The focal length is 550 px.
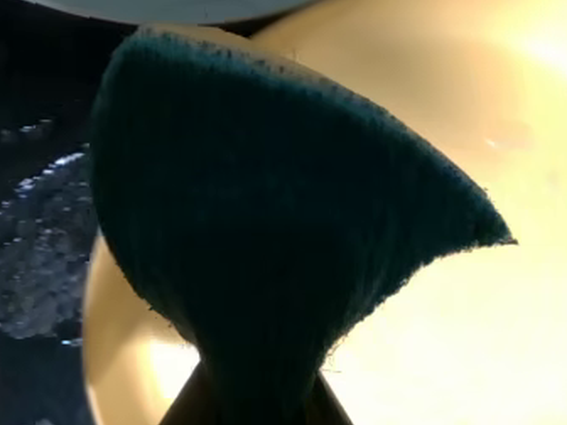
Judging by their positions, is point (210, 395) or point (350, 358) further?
point (350, 358)

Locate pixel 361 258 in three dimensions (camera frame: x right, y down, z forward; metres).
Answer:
(0.011, 0.006, 0.076)

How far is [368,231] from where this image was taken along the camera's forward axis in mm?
76

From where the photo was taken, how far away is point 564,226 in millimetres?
168

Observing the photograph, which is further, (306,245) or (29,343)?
(29,343)

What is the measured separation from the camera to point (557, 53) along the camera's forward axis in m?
0.148

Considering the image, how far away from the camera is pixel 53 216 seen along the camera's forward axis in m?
0.145

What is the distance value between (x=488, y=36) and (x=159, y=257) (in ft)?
0.370

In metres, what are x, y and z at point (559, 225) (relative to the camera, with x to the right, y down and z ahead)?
(0.082, 0.004, 0.168)

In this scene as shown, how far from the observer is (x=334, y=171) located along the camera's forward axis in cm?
7.4

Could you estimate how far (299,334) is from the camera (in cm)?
7.6

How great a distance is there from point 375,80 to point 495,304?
0.080 m

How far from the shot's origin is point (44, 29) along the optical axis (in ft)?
0.428

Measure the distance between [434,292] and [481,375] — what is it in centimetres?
3.5

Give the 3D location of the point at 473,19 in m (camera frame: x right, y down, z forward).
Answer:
(0.049, -0.050, 0.141)

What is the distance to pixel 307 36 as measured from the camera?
13.1cm

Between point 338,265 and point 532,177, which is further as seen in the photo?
point 532,177

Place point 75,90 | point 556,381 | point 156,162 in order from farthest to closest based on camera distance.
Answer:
point 556,381 > point 75,90 > point 156,162

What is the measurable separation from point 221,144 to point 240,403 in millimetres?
35

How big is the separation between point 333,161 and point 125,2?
7.4cm

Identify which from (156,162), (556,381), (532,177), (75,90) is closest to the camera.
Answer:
(156,162)

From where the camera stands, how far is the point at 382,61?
143 millimetres

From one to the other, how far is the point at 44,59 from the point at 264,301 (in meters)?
0.096
